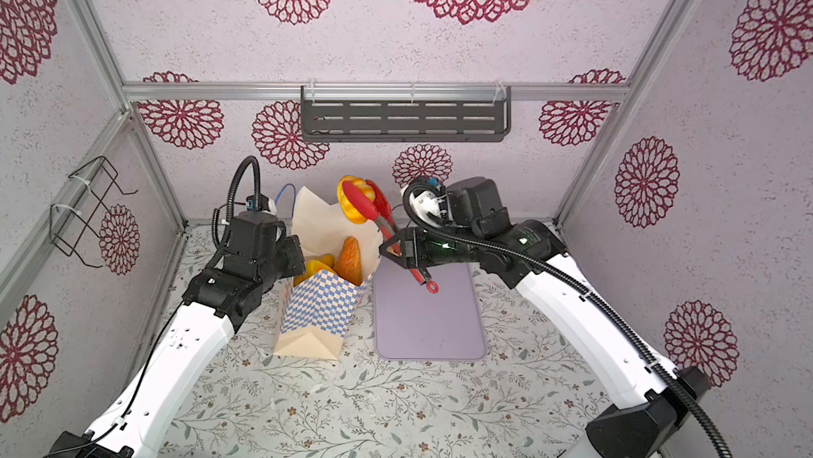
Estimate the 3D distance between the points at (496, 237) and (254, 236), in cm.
32.3
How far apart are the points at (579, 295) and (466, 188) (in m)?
0.193
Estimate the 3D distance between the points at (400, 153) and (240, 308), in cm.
74.1
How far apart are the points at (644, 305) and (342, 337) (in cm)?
71.7
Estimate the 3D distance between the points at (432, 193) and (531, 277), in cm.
21.4
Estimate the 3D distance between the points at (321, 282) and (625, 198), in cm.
80.6
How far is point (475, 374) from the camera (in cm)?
93.2
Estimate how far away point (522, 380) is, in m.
0.923
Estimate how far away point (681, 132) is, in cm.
83.2
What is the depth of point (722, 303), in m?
0.746
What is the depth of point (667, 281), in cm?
87.5
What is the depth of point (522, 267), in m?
0.492
